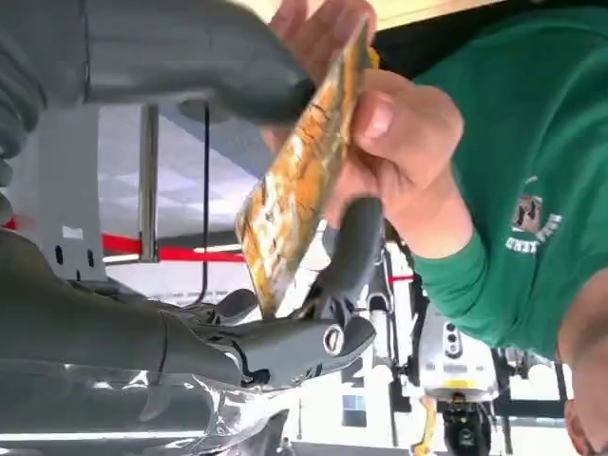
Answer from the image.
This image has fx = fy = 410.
[request] Of the two, the spot at pixel (440, 394) and the spot at pixel (383, 293), which one is farther back?
[reply] The spot at pixel (383, 293).
[request] Which of the spot at pixel (449, 365) and the spot at pixel (384, 298) is at the front, depth-wise?
[reply] The spot at pixel (449, 365).
[request] Range to the spot at pixel (484, 364)?
[reply] 1.40 m.
[request] What's the camera depth reading for the spot at pixel (468, 426)?
[reply] 1.43 m.
[request] What is the direct line distance between the spot at pixel (440, 394) and the spot at pixel (468, 426)?
[reply] 0.15 m.
[request] The spot at pixel (449, 365) is how far from the spot at pixel (383, 293)?
[reply] 0.38 m.
